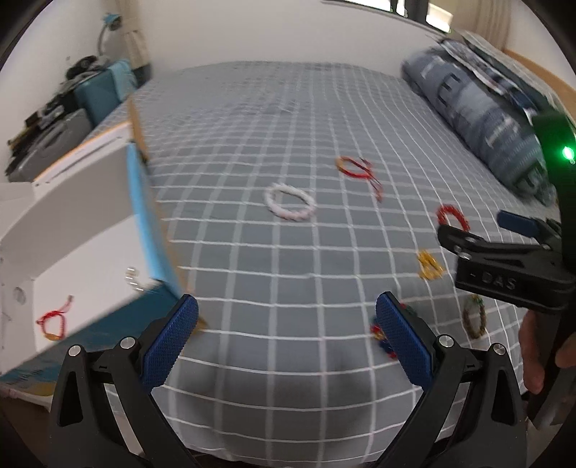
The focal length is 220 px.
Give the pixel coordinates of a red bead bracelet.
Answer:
(452, 217)

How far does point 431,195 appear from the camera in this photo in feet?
1.154

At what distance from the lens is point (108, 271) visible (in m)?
0.236

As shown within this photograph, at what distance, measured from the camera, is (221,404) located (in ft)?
0.519

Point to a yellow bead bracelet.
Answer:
[428,265]

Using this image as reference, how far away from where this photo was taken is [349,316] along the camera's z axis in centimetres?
22.0

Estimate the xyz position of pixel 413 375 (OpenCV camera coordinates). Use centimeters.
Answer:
(4.8, 5.3, 6.2)

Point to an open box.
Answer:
(71, 230)

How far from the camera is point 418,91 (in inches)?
30.42

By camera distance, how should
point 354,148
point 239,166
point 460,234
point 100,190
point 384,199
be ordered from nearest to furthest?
1. point 460,234
2. point 100,190
3. point 384,199
4. point 239,166
5. point 354,148

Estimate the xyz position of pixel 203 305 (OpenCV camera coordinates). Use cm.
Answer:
(-9.2, 7.7, 22.7)

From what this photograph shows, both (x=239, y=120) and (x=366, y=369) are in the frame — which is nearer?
(x=366, y=369)

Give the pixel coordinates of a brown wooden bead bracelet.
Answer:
[475, 315]

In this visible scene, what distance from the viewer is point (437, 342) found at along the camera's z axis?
61 millimetres

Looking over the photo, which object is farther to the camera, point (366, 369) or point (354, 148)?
point (354, 148)

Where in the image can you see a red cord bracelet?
(54, 322)

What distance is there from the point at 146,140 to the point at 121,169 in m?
0.333

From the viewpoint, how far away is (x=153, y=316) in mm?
138

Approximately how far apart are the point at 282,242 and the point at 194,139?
0.368 meters

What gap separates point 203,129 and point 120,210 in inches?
12.99

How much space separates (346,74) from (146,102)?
35.77 inches

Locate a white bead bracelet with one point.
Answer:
[290,202]

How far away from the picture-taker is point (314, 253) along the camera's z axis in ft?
0.876
